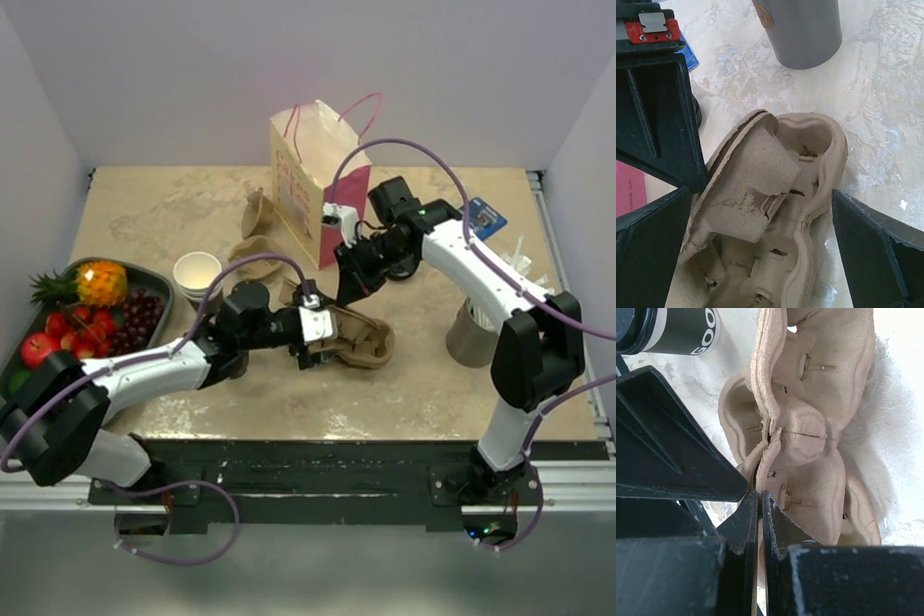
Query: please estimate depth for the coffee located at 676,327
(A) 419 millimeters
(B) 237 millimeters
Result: (B) 237 millimeters
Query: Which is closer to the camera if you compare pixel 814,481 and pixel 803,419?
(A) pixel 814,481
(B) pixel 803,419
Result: (B) pixel 803,419
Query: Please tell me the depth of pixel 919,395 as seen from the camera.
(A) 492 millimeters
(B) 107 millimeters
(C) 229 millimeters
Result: (C) 229 millimeters
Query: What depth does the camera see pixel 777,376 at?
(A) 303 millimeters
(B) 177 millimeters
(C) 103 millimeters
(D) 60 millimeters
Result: (B) 177 millimeters
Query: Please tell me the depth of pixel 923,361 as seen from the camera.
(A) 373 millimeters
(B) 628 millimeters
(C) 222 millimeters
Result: (C) 222 millimeters
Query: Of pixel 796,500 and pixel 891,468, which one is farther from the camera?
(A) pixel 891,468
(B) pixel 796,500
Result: (A) pixel 891,468
